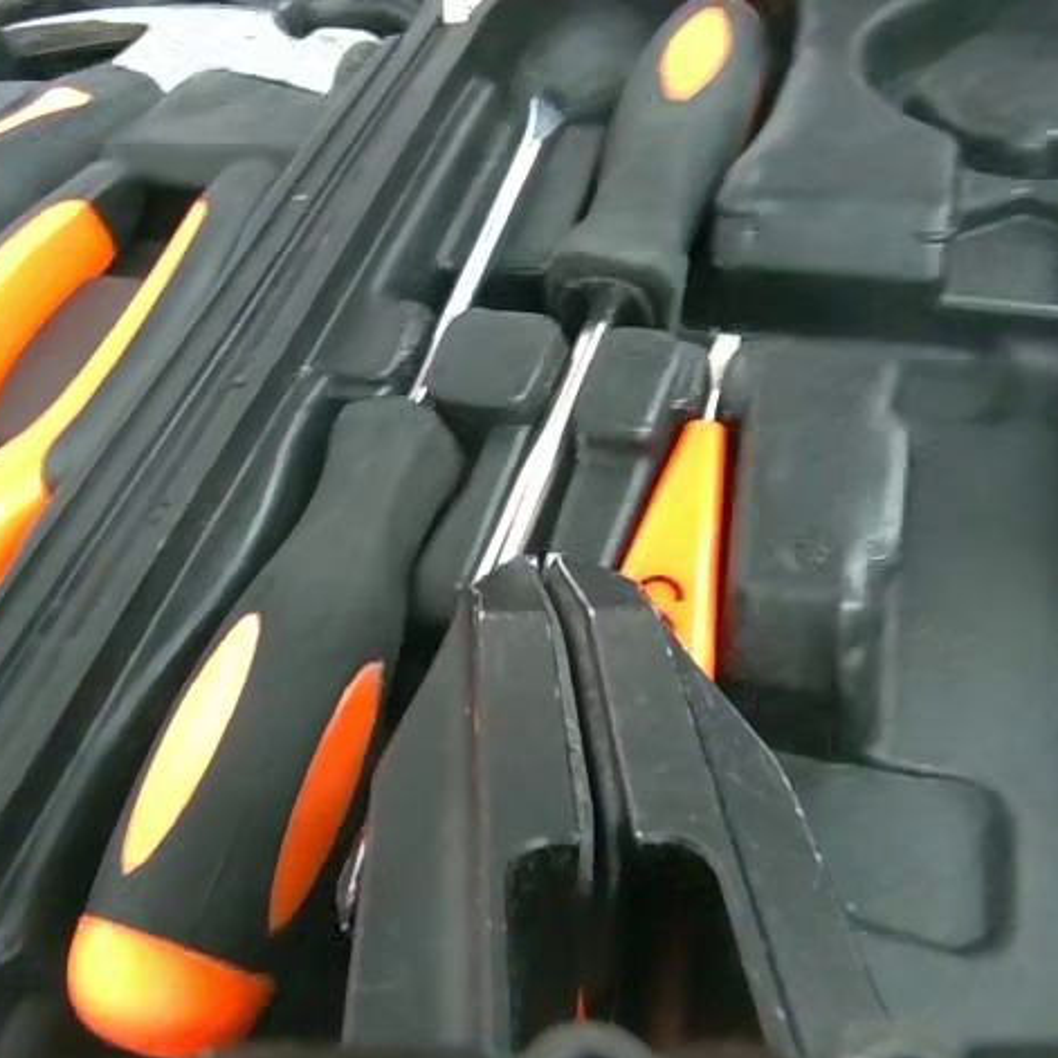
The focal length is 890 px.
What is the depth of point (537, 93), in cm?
16.8
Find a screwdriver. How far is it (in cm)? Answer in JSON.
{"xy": [692, 90], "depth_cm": 14.8}
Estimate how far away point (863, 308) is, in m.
0.130
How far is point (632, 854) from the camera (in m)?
0.059
